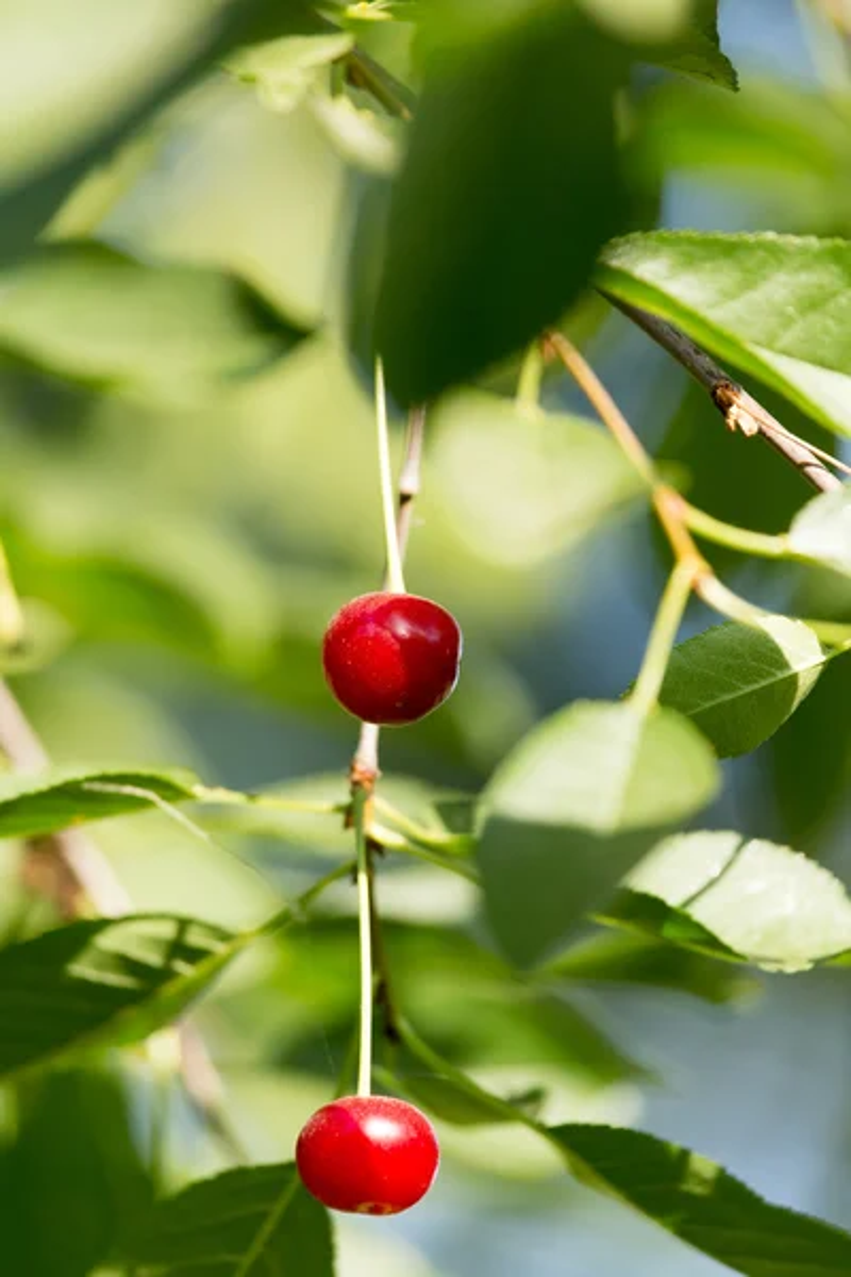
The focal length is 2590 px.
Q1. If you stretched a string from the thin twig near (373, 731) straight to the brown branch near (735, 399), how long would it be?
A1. 72 mm

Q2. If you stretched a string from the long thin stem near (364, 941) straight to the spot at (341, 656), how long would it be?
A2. 37 mm

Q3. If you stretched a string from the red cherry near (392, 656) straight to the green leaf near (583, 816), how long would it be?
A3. 58 mm

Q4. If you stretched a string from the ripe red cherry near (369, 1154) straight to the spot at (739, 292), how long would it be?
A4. 118 mm

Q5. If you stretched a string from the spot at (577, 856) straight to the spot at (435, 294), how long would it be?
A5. 62 mm

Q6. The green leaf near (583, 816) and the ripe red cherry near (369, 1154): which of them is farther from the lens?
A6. Probably the ripe red cherry.

